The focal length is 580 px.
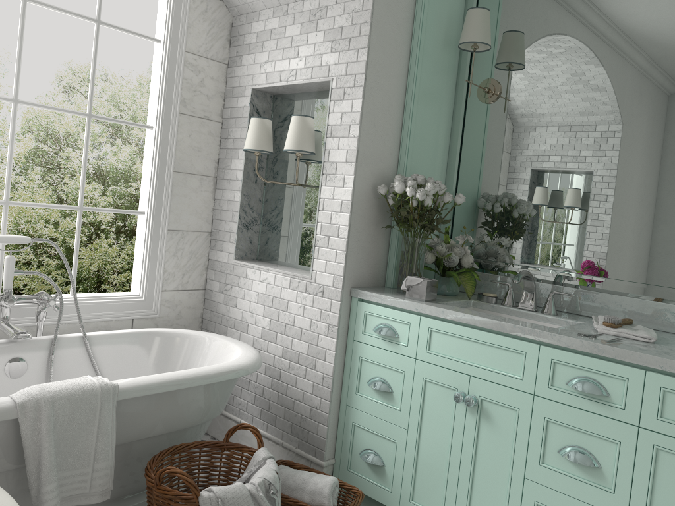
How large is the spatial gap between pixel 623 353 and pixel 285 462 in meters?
1.70

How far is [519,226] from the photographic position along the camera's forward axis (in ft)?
10.7

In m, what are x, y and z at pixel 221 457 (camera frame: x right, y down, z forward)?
(-0.51, 1.00, 2.55)

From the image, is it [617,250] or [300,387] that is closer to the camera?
[617,250]

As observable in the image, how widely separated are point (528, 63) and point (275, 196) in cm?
170

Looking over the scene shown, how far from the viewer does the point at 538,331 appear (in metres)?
2.42

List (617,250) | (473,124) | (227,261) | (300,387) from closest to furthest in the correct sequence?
1. (617,250)
2. (300,387)
3. (473,124)
4. (227,261)

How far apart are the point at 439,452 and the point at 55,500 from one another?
1619 millimetres

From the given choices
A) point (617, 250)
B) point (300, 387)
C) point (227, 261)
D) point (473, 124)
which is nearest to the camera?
point (617, 250)

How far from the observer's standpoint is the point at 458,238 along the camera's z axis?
127 inches

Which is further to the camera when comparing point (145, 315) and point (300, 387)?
point (145, 315)

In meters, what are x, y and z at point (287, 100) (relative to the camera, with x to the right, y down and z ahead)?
(-0.32, -0.81, 3.72)

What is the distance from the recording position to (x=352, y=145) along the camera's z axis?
307cm

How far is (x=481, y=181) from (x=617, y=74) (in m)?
0.90

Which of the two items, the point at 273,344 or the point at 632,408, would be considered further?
the point at 273,344

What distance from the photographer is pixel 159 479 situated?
212 centimetres

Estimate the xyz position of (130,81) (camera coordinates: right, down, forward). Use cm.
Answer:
(-308, -219, 869)

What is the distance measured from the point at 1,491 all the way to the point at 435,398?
178 cm

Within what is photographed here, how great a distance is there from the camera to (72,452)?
2158mm

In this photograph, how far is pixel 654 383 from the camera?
213cm

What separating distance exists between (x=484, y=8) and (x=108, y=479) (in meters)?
2.91

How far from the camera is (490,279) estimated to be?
11.0 ft

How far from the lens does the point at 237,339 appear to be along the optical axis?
364cm
